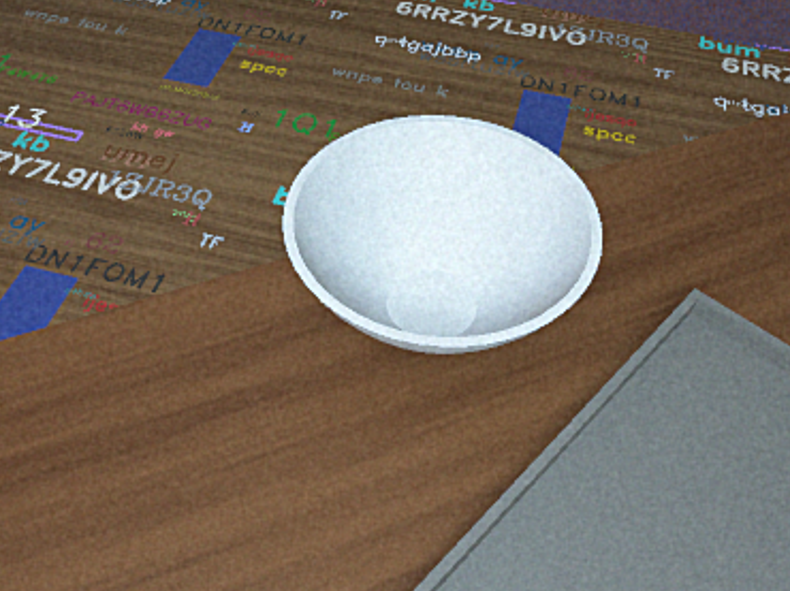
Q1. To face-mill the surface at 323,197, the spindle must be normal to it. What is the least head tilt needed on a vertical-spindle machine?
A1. 60 degrees

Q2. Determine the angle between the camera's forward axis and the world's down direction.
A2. 39 degrees

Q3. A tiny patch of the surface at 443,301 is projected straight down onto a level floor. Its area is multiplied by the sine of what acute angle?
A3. 90 degrees

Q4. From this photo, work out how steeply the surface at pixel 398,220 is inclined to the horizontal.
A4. 52 degrees

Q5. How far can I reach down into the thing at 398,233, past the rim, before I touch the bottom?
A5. 4.5 centimetres

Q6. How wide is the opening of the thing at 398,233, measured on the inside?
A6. 9.5 centimetres

